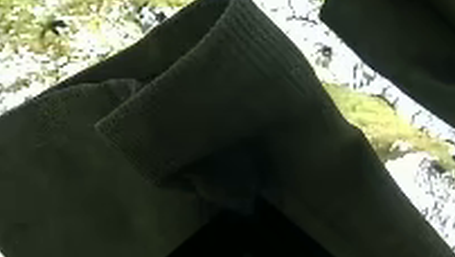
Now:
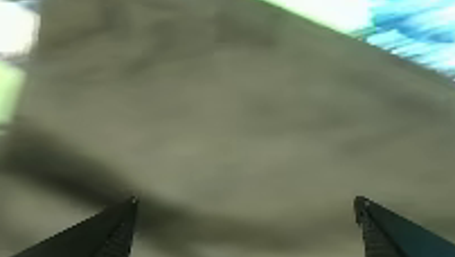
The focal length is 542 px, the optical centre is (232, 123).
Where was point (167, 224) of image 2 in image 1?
out of view
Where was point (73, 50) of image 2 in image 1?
out of view
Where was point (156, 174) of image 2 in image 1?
out of view
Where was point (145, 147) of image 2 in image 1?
out of view
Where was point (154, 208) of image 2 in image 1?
out of view
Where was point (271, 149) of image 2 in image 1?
out of view
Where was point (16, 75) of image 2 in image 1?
out of view
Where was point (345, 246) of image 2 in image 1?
out of view
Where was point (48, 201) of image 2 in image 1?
out of view
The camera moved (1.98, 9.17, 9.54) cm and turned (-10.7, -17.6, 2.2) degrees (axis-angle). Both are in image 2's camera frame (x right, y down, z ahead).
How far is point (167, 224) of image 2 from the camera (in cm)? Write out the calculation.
Same point in image 1: out of view, so can't triangulate
Depth ≈ 28.2 cm
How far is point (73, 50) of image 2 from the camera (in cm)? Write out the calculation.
Same point in image 1: out of view, so can't triangulate
Depth ≈ 27.5 cm
